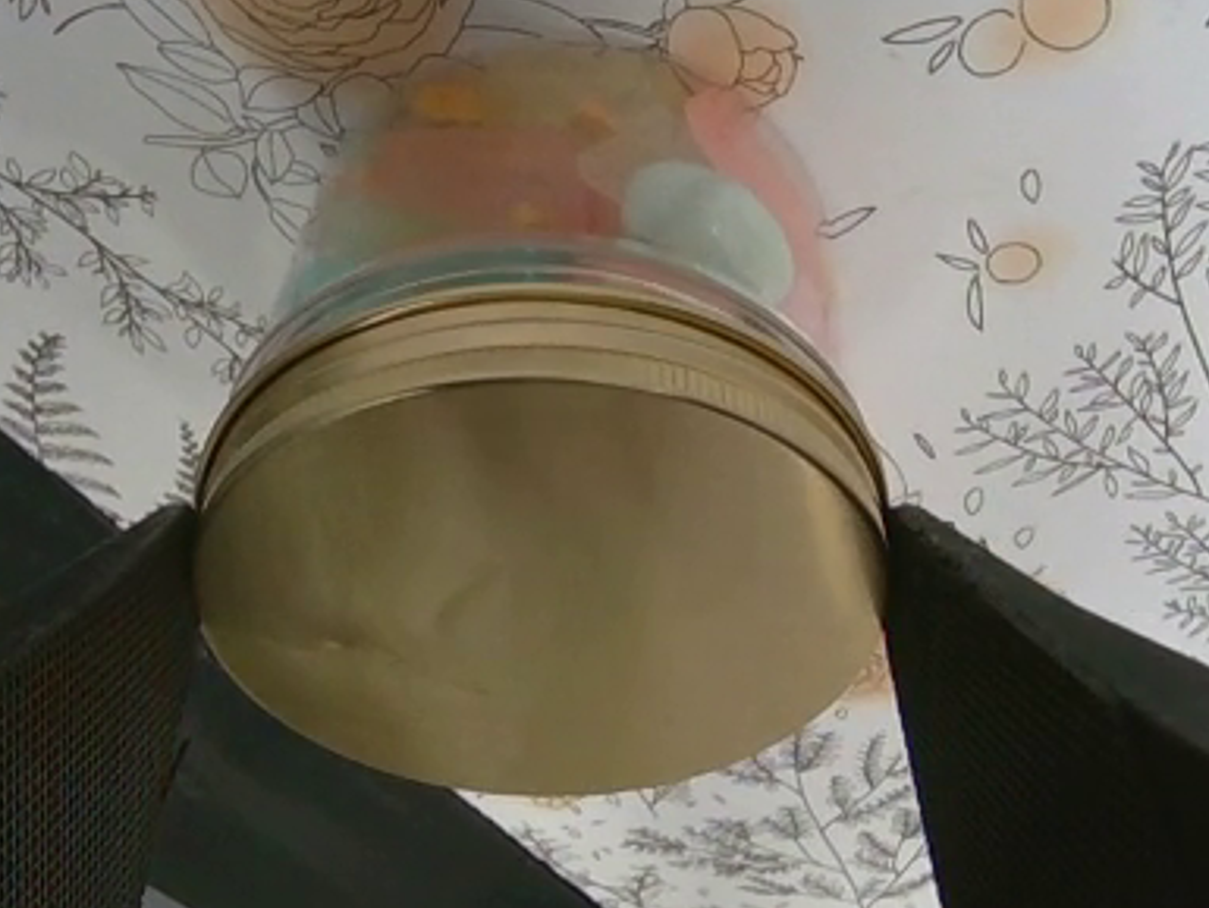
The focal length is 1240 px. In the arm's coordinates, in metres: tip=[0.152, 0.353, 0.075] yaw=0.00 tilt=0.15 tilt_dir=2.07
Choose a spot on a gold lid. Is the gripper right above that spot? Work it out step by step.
Gold lid: pixel (538, 538)
Where the gripper would land: (545, 530)
Offset right in the picture ≈ 0.001 m
Offset up in the picture ≈ 0.011 m
Picture right, in the arm's axes = (cos(yaw), sin(yaw)) = (cos(0.00), sin(0.00)) = (1.000, 0.000)
Picture up, in the arm's axes = (-sin(yaw), cos(yaw)) = (0.000, 1.000)
Move = offset right × picture right + offset up × picture up = 0.001 × (1.000, 0.000) + 0.011 × (0.000, 1.000) = (0.001, 0.011) m
Target = tip + move = (0.152, 0.353) + (0.001, 0.011) = (0.153, 0.364) m
Length of the move = √(0.001² + 0.011²) = 0.011 m
Lined up (within 0.02 m)? 0.011 < 0.02, so yes
